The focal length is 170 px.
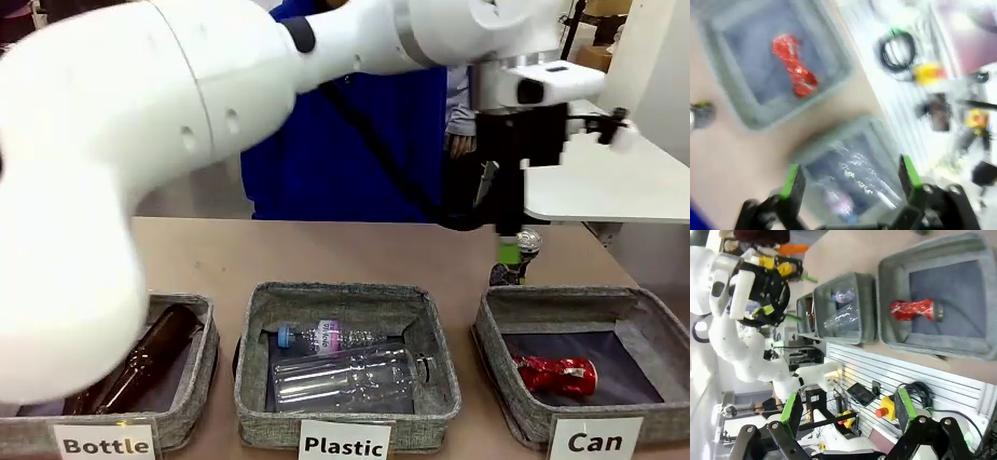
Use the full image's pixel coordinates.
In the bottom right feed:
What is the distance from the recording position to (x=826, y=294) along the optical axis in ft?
2.37

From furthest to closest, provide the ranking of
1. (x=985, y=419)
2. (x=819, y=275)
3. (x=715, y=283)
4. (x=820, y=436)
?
1. (x=820, y=436)
2. (x=819, y=275)
3. (x=985, y=419)
4. (x=715, y=283)

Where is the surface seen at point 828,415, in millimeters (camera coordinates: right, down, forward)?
(-103, 449, 1094)

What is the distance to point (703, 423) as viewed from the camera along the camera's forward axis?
7.761 feet

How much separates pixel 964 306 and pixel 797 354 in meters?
2.54

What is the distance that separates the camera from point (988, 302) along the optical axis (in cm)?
24.2

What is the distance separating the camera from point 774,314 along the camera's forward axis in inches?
13.72

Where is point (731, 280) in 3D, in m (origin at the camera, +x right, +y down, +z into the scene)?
(-0.196, -0.120, 0.241)

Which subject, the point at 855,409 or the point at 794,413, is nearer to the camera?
the point at 794,413

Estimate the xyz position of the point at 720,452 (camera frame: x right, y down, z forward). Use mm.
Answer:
(-2383, 1998, 2299)

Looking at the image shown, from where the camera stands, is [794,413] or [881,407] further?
[881,407]

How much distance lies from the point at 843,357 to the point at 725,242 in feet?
7.63

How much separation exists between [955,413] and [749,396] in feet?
17.85

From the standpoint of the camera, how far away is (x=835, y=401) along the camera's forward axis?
1038 mm

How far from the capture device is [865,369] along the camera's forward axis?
2.787 feet

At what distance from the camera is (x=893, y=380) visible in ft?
2.27

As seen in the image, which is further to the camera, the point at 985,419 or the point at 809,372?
the point at 809,372

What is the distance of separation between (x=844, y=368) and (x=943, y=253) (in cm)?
82.6

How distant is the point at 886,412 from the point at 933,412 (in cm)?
19.3

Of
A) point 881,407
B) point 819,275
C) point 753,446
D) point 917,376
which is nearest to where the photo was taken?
point 753,446

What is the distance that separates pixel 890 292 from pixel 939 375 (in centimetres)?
31.3

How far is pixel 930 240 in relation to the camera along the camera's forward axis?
256 mm

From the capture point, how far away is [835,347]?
42.91 inches
